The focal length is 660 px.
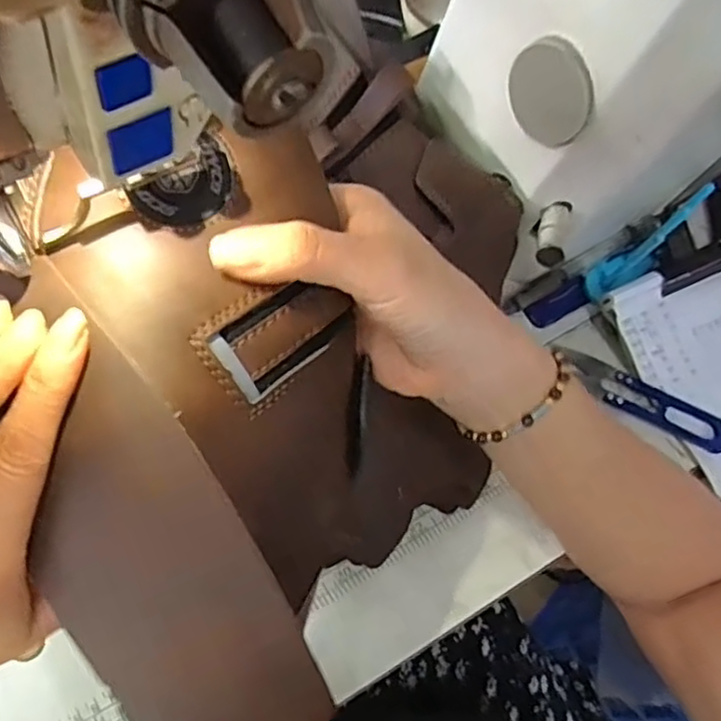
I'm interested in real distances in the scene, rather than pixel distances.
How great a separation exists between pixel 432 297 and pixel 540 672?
40.0 centimetres

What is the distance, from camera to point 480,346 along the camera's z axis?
0.267m

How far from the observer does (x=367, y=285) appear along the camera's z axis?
0.777 ft

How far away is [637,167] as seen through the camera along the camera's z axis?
1.188 ft

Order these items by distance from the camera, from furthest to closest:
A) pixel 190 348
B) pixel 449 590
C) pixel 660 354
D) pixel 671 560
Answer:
1. pixel 660 354
2. pixel 449 590
3. pixel 671 560
4. pixel 190 348

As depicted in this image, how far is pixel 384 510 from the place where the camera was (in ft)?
1.168

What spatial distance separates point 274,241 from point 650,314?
1.036 ft

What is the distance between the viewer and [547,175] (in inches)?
14.79

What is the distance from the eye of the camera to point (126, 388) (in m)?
0.201

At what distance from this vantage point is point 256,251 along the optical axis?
0.224 meters

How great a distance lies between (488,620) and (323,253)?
0.397 m

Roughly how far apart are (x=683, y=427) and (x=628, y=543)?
0.402 feet

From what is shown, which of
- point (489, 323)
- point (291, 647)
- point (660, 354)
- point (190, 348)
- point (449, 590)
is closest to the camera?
point (291, 647)

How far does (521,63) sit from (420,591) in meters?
0.274

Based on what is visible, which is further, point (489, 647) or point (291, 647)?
point (489, 647)

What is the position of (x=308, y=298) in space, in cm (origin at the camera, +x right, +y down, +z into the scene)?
(-2.1, -2.1, 24.7)

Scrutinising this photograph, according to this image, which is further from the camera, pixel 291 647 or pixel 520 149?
pixel 520 149

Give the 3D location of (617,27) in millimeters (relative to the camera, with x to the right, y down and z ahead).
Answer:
(103, -135, 310)

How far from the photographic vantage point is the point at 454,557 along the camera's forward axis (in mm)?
379

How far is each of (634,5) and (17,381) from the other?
27.9 centimetres

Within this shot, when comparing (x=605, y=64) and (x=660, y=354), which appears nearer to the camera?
(x=605, y=64)

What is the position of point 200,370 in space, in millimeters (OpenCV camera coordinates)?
(-55, 5, 220)

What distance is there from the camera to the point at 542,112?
0.352 m
